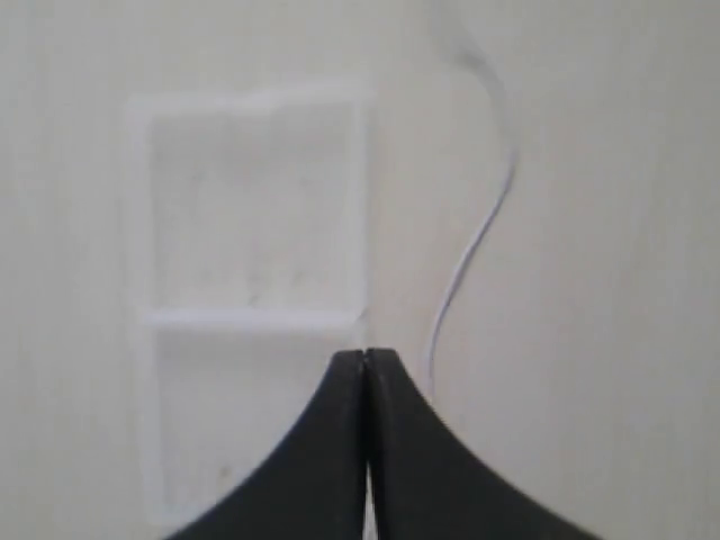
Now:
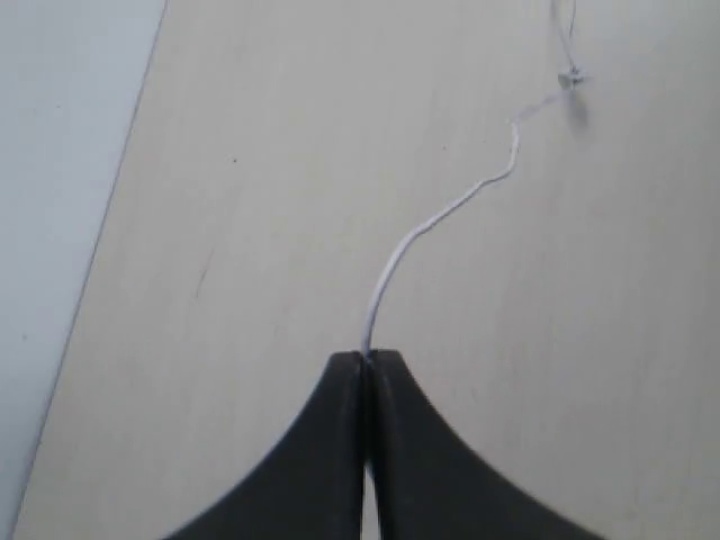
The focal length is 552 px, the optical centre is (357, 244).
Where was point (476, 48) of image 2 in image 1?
out of view
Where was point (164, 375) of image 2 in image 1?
out of view
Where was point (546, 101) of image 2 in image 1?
out of view
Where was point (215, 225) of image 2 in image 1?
out of view
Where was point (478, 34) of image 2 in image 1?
out of view
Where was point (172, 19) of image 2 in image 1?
out of view
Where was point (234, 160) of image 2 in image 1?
out of view
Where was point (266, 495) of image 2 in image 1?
on the gripper
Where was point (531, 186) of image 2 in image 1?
out of view
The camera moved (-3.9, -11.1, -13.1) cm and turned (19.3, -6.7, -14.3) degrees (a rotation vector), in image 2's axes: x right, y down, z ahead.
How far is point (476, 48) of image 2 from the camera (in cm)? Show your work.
Match in image 1: out of view, so can't triangulate
Depth by eye ~ 46.4 cm
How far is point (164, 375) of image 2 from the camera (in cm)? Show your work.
Match in image 1: out of view, so can't triangulate
Depth by eye ~ 48.1 cm
